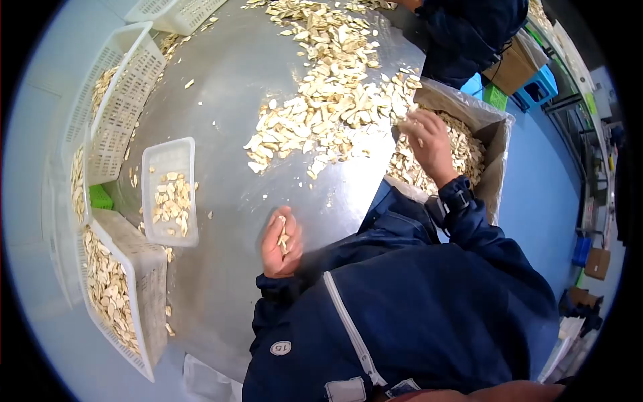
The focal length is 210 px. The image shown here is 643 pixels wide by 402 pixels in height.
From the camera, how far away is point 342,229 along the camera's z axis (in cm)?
42.4

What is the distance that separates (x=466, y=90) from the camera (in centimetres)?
61.9

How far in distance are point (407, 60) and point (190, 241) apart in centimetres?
70.8

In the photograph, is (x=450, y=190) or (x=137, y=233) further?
(x=137, y=233)

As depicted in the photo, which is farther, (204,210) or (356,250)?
(204,210)

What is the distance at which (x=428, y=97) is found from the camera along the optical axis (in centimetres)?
60.0

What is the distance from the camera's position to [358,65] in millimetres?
410

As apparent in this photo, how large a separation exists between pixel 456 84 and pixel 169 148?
90.6 centimetres

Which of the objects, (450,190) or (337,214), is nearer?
(450,190)

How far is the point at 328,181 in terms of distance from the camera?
422 mm

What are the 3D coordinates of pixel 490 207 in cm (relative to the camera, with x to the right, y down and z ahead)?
(53.8, 4.1, 46.5)

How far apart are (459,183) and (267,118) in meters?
0.423

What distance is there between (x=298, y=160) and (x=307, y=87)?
17.0 centimetres

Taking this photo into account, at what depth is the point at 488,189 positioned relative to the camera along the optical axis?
524 millimetres

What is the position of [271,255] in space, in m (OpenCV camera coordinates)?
(-0.084, 0.117, 0.373)

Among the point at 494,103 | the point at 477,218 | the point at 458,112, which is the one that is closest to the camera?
the point at 477,218

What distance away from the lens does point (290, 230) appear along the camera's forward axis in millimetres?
368

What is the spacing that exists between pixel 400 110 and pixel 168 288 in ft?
2.543

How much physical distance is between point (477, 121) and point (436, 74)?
221 millimetres

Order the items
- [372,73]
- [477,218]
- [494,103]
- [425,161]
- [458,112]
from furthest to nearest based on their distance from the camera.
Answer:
[494,103] > [458,112] > [372,73] > [425,161] > [477,218]

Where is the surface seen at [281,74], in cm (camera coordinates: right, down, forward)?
(-8.1, -28.5, 42.7)

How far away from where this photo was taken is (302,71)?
422mm

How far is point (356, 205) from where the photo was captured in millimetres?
422
